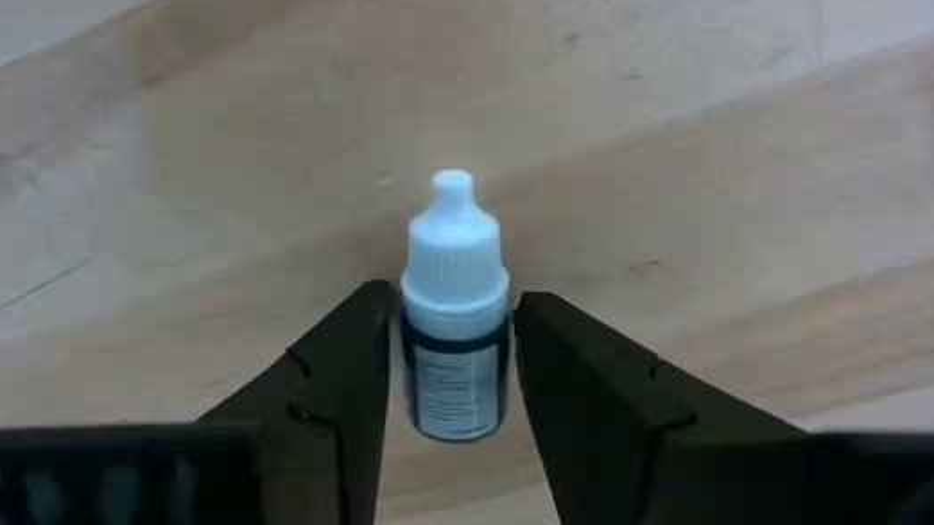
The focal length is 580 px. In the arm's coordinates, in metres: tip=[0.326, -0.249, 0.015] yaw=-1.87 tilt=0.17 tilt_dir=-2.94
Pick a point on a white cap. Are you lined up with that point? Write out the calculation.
White cap: at (452, 246)
Going straight down, the gripper lands at: (458, 309)
Error right in the image ~ -0.003 m
Error up in the image ~ 0.021 m
Image right, in the arm's axes = (cos(yaw), sin(yaw)) = (cos(-1.87), sin(-1.87)) = (-0.295, -0.956)
Image up, in the arm's axes = (-sin(yaw), cos(yaw)) = (0.956, -0.295)
Move = error right * image right + error up * image up = -0.003 * (-0.295, -0.956) + 0.021 * (0.956, -0.295) = (0.021, -0.003) m
New position = tip + move = (0.326, -0.249) + (0.021, -0.003) = (0.347, -0.252) m
Distance to move = sqrt(0.021**2 + (-0.003)**2) = 0.021 m
Lined up (within 0.02 m)? 0.021 >= 0.02, so no
